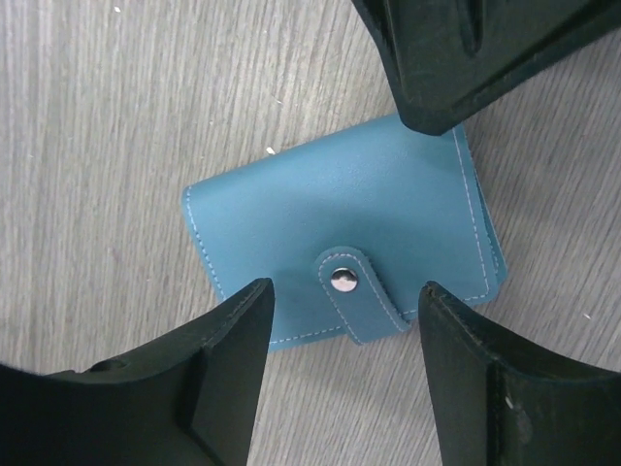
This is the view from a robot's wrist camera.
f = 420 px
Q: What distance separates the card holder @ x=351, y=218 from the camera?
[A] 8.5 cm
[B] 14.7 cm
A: B
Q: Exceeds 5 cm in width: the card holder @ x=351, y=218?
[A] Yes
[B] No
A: A
